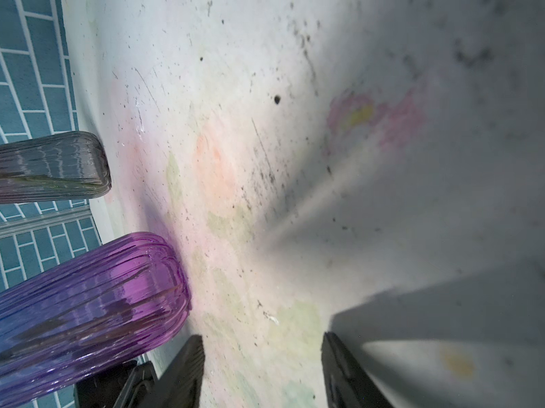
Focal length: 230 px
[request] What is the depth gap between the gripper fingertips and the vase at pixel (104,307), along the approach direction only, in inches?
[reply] 2.9 inches
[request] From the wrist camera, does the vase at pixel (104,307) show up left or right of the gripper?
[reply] left
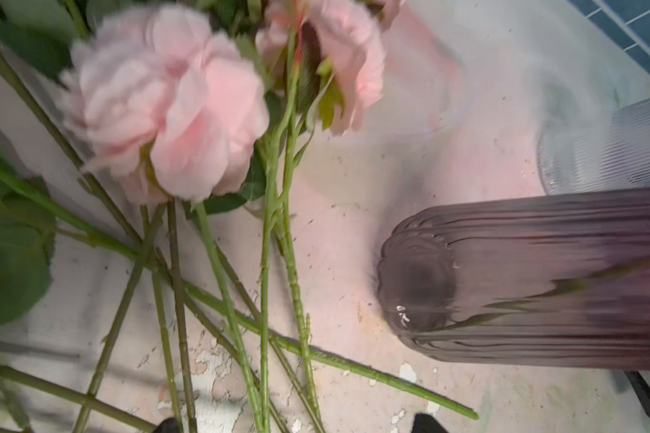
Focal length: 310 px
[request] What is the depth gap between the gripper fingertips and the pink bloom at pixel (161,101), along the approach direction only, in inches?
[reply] 2.0 inches
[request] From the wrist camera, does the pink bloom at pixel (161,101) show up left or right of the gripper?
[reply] left
